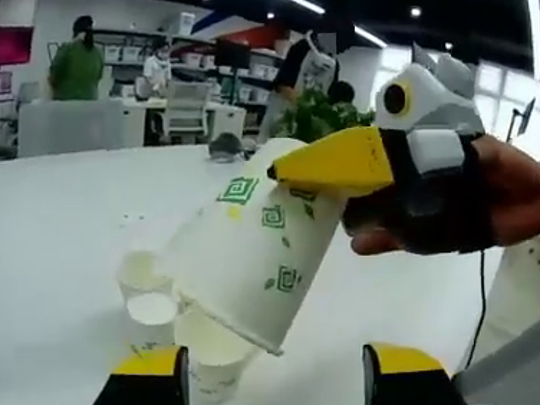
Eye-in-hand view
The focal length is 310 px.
the lifted paper cup at x=246, y=257 depth value: 0.11 m
viewer distance to the potted plant at x=315, y=118: 0.82 m
depth to the point at x=486, y=86: 4.19 m
camera-nearest of the point at x=516, y=115 and the point at x=375, y=72: the point at x=516, y=115
estimated depth of the point at x=329, y=264: 0.56 m
